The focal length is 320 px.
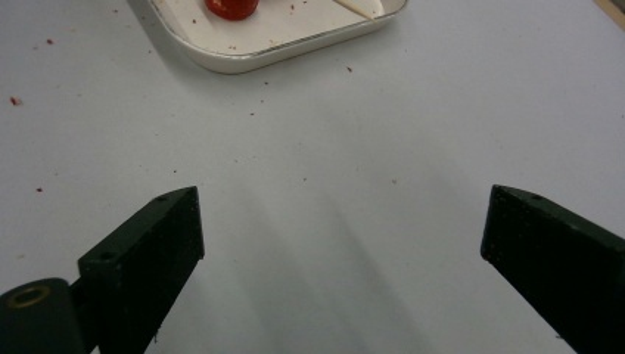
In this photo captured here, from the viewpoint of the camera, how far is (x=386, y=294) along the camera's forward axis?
0.136 metres

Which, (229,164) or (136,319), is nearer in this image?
(136,319)

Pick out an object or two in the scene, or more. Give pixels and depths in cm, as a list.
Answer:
- tray (258, 59): 15.1 cm

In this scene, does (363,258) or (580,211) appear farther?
(580,211)

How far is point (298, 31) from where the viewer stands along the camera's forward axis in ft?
0.595

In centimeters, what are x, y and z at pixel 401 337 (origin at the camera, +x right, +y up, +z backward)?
(3.7, -6.5, -13.0)

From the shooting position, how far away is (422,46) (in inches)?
8.25

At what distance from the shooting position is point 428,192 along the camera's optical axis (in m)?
0.163

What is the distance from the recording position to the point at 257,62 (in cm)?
15.5

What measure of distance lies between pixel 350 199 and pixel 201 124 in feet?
0.251

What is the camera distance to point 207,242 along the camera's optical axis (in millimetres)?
126

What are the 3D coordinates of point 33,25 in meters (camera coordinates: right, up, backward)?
(-0.125, 0.068, -0.144)

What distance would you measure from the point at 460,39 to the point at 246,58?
16.2 cm

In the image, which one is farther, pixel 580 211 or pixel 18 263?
pixel 580 211

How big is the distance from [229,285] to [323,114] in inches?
3.70

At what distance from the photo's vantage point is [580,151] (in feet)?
0.684

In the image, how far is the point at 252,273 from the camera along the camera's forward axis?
0.411 ft

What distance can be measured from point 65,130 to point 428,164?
0.550 feet
